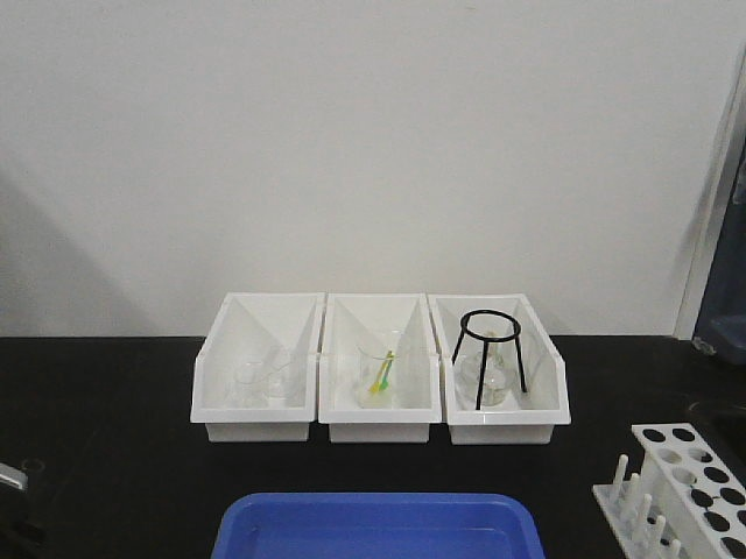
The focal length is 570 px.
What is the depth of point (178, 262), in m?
0.944
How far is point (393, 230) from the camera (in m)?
0.924
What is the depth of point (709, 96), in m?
0.838
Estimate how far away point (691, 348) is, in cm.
96.3
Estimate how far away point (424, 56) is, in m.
0.817
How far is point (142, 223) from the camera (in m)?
0.921
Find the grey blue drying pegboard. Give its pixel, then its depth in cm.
(722, 320), 95.0 cm
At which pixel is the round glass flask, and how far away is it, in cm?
(495, 390), 83.8 cm
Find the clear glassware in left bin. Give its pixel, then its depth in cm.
(257, 382), 85.6 cm
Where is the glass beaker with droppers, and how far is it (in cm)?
(379, 356), 92.2 cm
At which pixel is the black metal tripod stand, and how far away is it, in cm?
(464, 324), 89.9 cm
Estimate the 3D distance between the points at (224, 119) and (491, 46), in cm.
40.1
